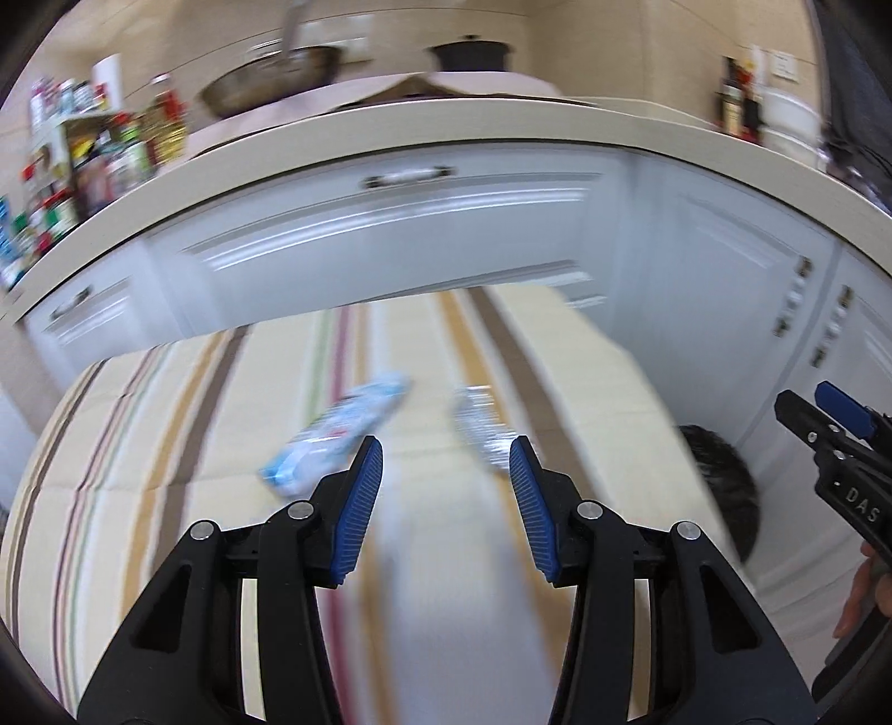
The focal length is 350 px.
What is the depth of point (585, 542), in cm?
6.8
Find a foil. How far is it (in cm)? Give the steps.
Location: (478, 424)
Edge pixels: (465, 441), (500, 420)
Span in pixels = √((500 - 465)² + (441 - 420)²) = 41 px
Physical span ≈ 2.7 cm
Depth = focal length × physical span / span in pixels = 350 × 2.7 / 41 = 23.0 cm
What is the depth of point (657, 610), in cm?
5.2
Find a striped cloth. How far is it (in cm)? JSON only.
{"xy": [444, 625], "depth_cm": 13.5}
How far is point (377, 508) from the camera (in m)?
0.191
